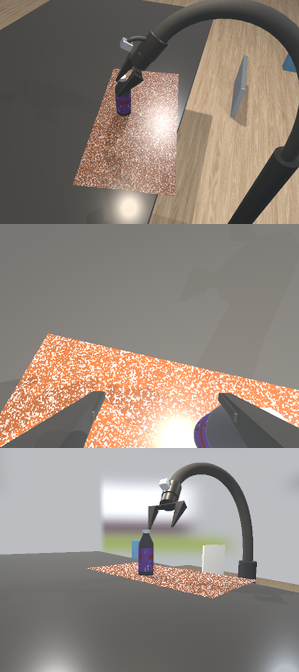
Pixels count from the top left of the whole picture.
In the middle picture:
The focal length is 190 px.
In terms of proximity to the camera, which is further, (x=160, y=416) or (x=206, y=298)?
(x=206, y=298)

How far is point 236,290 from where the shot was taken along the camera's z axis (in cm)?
41.5

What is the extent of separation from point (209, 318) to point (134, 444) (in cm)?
26.2

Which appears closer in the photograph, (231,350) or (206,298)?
(231,350)

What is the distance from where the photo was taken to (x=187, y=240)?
50.8 cm

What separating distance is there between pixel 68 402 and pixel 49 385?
0.052 m

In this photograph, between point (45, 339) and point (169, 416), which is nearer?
point (169, 416)

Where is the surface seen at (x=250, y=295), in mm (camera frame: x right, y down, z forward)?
(214, -85, 404)

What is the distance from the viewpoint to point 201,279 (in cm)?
43.7

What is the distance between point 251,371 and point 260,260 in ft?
0.925

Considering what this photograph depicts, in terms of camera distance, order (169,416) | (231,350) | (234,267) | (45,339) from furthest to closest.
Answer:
(234,267) → (45,339) → (231,350) → (169,416)

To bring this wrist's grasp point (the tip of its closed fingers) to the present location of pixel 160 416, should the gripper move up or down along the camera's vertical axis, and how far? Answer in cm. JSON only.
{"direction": "down", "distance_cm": 8.2}

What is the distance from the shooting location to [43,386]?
0.342 m

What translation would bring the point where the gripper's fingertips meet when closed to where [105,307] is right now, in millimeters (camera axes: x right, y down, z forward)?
(-105, -106, 277)

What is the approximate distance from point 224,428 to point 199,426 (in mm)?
85

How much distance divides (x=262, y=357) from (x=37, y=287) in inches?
20.20

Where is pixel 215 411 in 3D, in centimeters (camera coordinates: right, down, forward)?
(6.4, 7.4, 18.7)

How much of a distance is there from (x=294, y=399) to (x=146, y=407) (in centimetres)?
23.2

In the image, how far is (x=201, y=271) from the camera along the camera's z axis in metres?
0.449

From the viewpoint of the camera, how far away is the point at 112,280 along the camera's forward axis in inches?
18.06

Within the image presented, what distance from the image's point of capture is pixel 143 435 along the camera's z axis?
0.956 ft

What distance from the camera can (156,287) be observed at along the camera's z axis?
436 mm

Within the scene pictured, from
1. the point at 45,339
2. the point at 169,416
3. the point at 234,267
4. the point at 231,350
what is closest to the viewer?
the point at 169,416

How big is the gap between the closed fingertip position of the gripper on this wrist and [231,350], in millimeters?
250

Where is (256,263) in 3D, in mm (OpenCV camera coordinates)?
(251, -170, 448)

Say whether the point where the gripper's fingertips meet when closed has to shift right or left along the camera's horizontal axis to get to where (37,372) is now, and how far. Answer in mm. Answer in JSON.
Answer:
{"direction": "left", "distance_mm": 217}

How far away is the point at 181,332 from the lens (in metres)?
0.374
